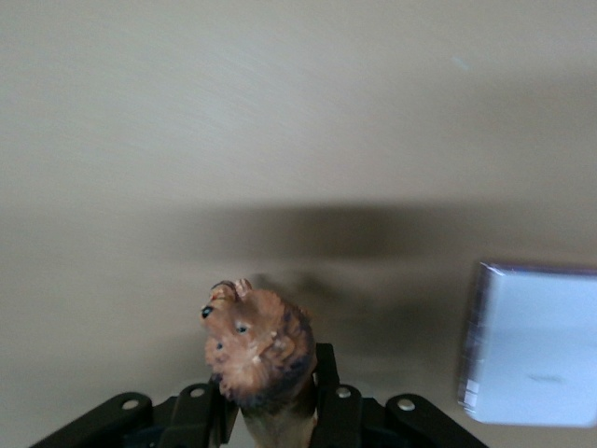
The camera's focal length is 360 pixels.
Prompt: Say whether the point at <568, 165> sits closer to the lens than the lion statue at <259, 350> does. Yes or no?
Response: no

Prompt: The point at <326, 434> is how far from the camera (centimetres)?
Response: Close to 9.0 centimetres.

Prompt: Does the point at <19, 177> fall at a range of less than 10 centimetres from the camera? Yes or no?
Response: no

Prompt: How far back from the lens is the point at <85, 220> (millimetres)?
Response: The depth is 186 millimetres.

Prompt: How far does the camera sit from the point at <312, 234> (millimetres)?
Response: Its depth is about 188 millimetres.

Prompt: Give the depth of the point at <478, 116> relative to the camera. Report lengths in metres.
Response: 0.177 metres.

